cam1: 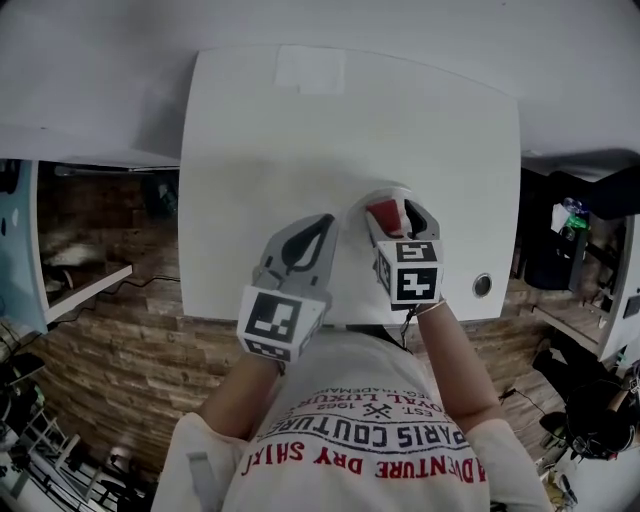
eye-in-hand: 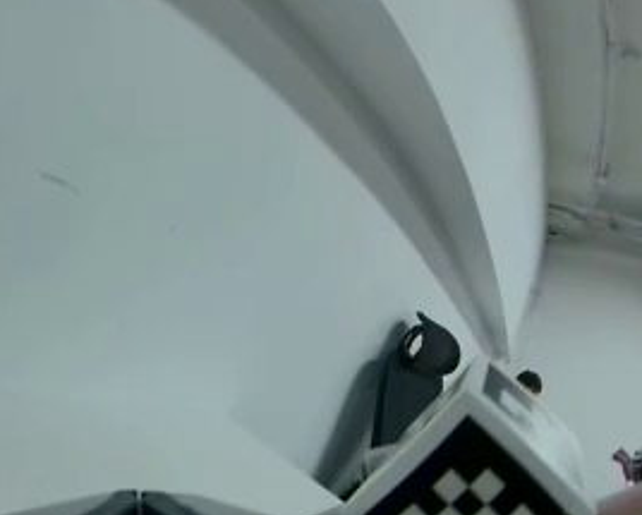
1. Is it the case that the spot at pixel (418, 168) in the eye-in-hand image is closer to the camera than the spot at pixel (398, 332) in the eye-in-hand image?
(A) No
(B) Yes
(B)
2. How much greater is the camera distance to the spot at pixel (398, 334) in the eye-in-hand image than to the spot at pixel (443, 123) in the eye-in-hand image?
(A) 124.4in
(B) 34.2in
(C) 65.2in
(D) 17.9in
(D)
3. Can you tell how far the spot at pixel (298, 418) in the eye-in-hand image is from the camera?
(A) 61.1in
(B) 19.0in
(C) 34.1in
(C)
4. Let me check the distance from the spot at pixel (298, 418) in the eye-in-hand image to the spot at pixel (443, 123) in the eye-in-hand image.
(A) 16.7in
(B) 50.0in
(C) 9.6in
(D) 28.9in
(D)
